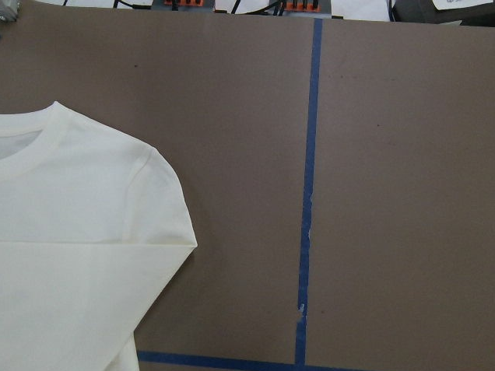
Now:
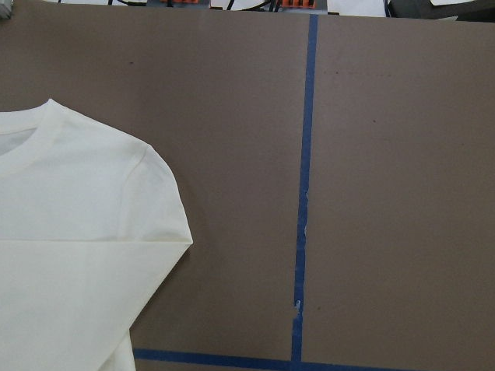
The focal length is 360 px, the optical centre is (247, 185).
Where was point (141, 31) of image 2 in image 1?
[146, 34]
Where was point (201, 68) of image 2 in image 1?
[206, 72]
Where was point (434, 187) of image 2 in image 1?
[438, 192]
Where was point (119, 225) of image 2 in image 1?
[124, 228]
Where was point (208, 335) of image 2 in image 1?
[213, 338]
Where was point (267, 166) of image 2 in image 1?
[271, 170]
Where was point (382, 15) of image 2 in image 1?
[386, 19]
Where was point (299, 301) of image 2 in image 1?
[303, 304]
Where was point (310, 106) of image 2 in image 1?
[315, 110]
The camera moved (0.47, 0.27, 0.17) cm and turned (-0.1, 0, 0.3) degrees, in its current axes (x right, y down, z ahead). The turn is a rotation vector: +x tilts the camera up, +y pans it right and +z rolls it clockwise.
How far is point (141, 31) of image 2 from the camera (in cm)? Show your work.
In image 1: (146, 34)
Lens distortion: small
With the camera's turn undone = (146, 34) rotated by (0.1, 0, -0.3) degrees = (145, 34)
Parallax in x = 145 - 141 = 4 px, too small to triangulate
Depth by eye ~ 44.1 cm
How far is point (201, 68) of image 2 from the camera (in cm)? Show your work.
In image 1: (206, 72)
Lens distortion: small
With the camera's turn undone = (206, 72) rotated by (0.1, 0, -0.3) degrees = (205, 72)
Parallax in x = 205 - 201 = 4 px, too small to triangulate
Depth by eye ~ 42.8 cm
